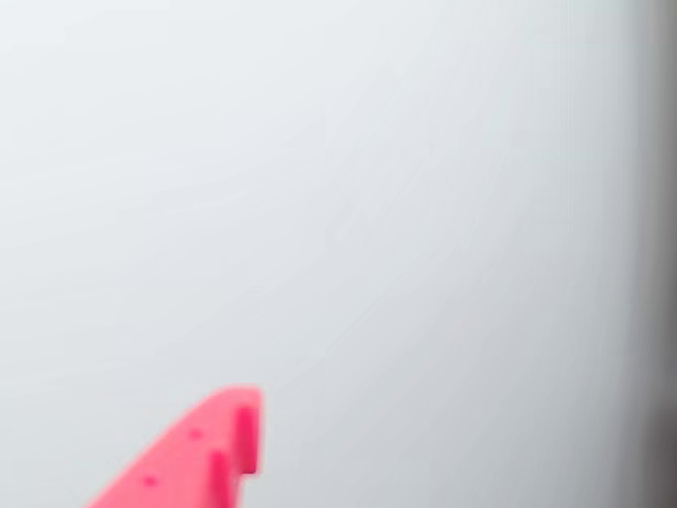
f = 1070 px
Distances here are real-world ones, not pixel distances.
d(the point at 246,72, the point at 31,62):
8.7 cm
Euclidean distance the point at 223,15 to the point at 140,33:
3.6 cm
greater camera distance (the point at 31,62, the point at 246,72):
the point at 246,72
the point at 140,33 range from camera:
30.8 cm
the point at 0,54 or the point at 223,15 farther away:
the point at 223,15
